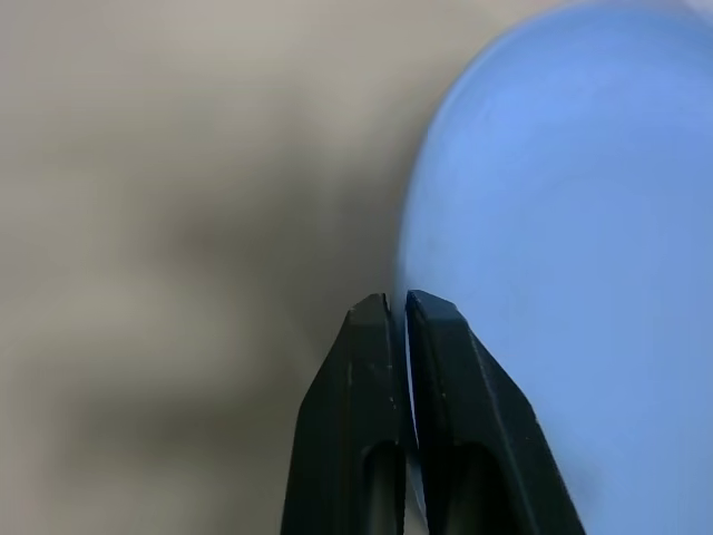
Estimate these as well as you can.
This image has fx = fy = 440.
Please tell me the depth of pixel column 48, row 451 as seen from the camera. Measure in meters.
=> 0.089 m.
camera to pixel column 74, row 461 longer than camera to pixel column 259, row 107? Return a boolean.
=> False
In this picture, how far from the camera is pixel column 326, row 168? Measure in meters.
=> 0.127 m.
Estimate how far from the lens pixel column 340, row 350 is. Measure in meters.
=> 0.073 m.
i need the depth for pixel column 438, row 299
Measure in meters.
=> 0.090 m.
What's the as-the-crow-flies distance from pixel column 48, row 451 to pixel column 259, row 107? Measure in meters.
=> 0.098 m.
